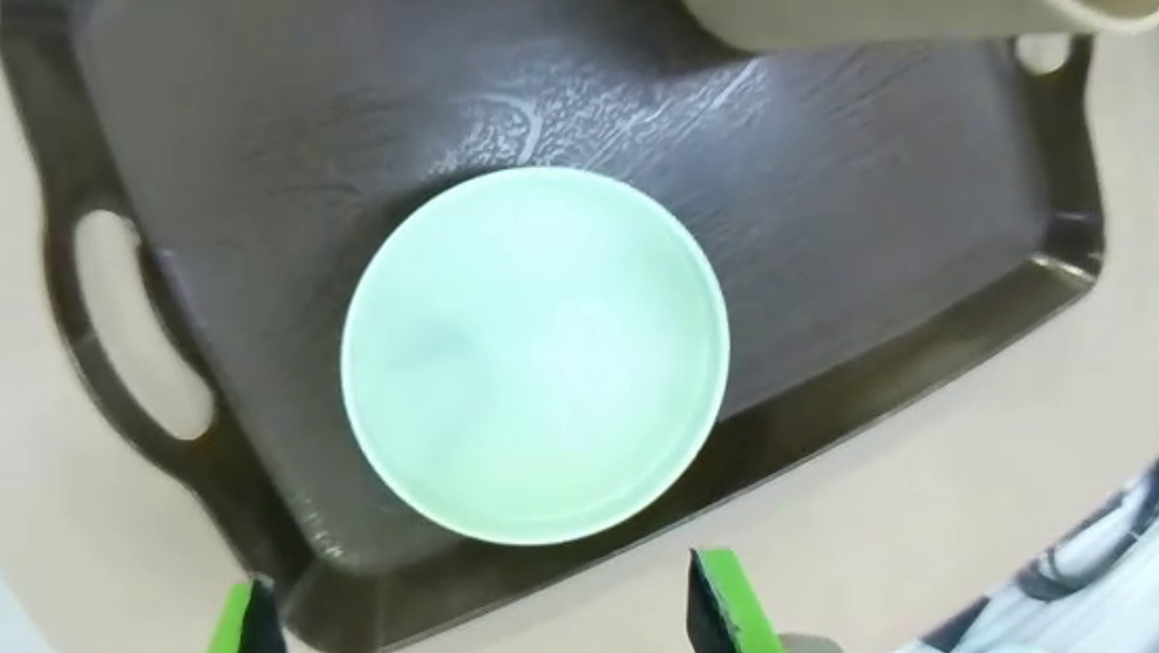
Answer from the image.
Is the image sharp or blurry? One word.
Blurry

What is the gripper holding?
Nothing, it's empty

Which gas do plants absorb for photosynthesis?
Carbon dioxide

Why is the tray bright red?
The tray isn't red; it's dark brown.

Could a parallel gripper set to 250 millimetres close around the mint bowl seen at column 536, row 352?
yes

